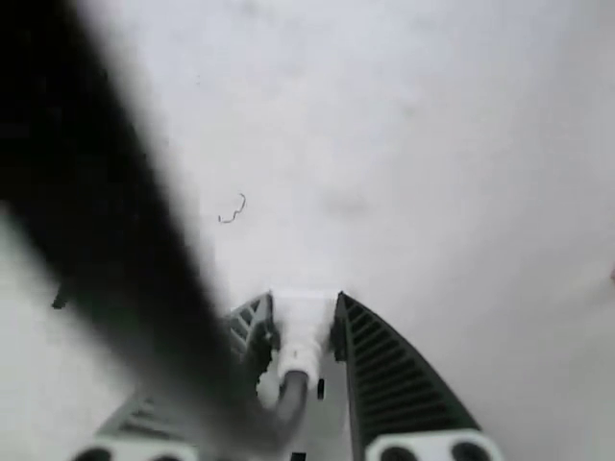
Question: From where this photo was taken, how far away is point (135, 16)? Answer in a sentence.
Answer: The depth of point (135, 16) is 14.0 centimetres.

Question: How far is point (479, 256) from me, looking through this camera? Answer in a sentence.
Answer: From the viewpoint of this photo, point (479, 256) is 13.9 centimetres away.

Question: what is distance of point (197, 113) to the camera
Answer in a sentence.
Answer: As far as I can tell, point (197, 113) is 14.2 centimetres from the camera.

